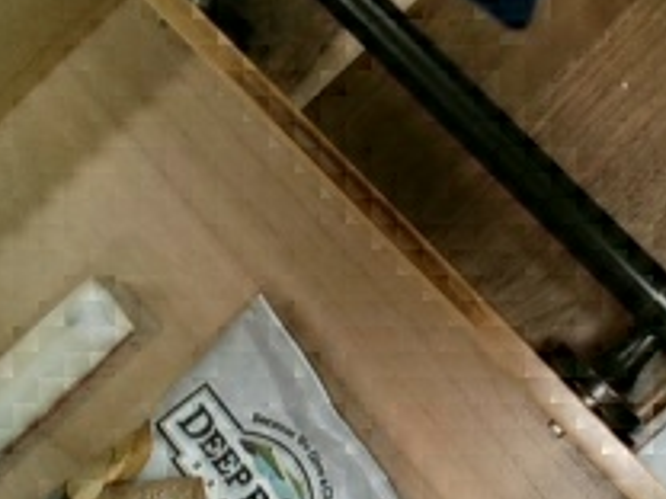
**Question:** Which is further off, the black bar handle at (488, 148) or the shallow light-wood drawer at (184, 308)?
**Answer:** the shallow light-wood drawer

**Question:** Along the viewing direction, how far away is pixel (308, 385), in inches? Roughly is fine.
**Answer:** about 17 inches

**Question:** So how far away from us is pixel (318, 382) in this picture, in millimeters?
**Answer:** about 427 millimeters

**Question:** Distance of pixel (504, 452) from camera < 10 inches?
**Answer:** no

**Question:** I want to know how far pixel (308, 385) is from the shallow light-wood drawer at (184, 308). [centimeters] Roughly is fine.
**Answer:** about 7 centimeters

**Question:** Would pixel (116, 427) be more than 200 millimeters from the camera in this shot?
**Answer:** yes

